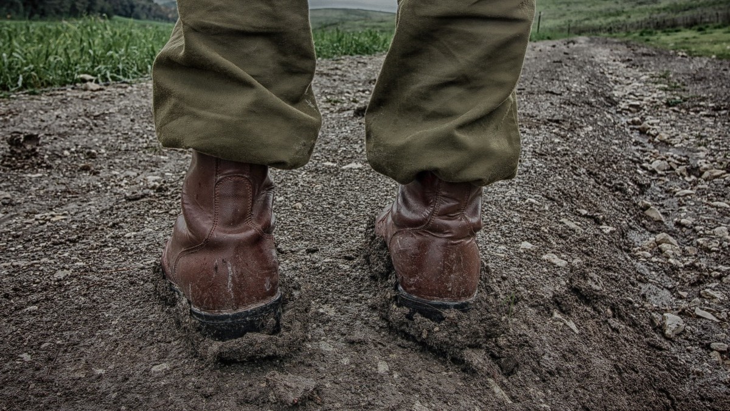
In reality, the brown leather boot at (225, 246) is 88 mm wide.
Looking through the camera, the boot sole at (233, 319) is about 619 mm away.
